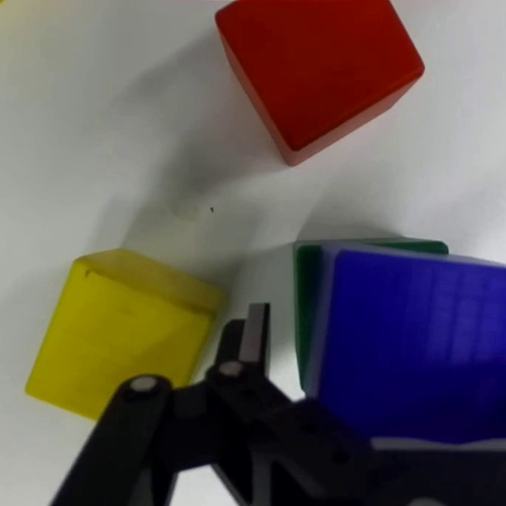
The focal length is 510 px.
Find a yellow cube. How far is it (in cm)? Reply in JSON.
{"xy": [136, 309], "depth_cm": 16.3}
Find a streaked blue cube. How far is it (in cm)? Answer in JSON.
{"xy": [425, 348], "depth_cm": 12.2}
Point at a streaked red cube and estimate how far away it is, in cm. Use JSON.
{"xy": [323, 56], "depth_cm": 15.7}
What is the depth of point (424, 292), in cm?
12.0
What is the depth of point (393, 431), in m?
0.125
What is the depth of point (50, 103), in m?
0.205
